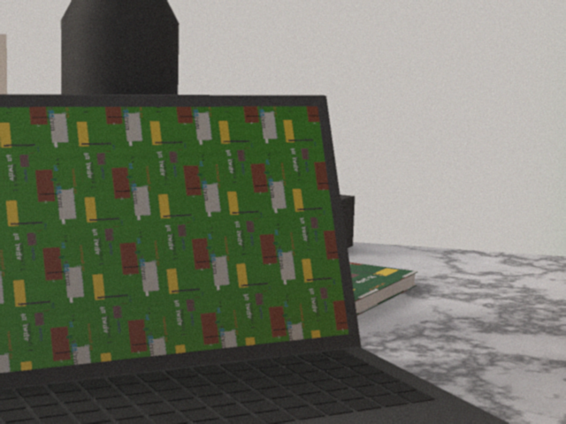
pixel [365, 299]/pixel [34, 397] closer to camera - Pixel [34, 397].
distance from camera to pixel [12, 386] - 0.658 m.
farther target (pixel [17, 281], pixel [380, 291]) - Pixel [380, 291].
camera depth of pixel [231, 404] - 0.637 m.
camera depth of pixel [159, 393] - 0.652 m.
